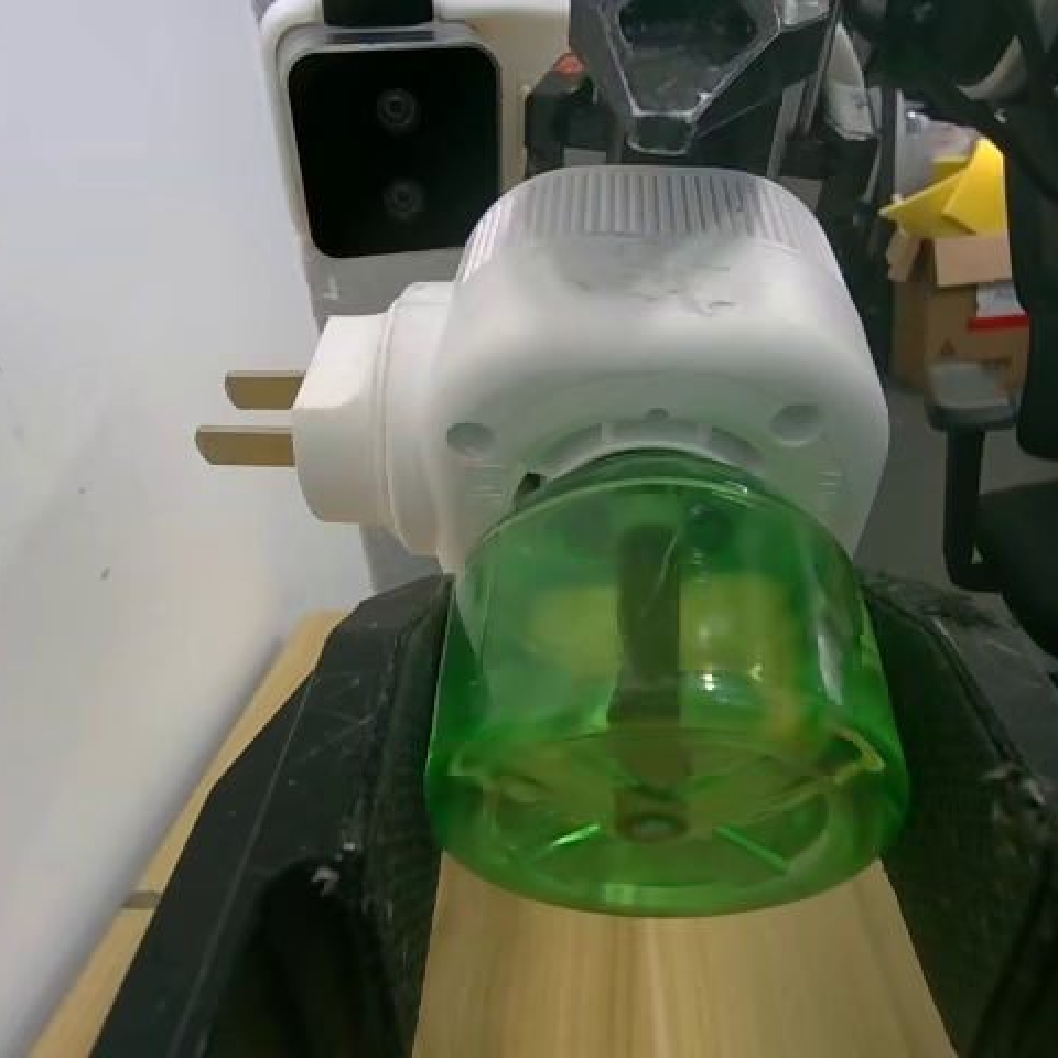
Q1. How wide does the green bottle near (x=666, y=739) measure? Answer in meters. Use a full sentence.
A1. The true width of the green bottle near (x=666, y=739) is 0.039 m.

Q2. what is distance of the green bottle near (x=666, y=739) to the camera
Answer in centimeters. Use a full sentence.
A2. From the lens, the green bottle near (x=666, y=739) is about 6.9 cm away.

